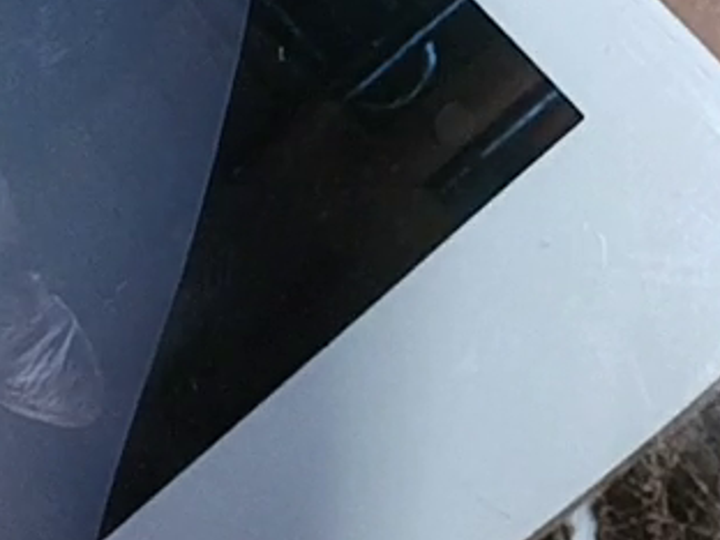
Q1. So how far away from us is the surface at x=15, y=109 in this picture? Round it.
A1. It's about 17 centimeters away.

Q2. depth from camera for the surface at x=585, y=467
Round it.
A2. Approximately 13 centimeters.

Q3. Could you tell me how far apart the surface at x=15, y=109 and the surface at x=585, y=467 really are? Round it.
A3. They're about 15 centimeters apart.

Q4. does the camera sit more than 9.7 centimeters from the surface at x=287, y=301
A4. yes

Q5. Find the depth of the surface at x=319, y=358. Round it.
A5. About 15 centimeters from the camera.

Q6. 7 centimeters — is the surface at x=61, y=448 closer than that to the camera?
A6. no

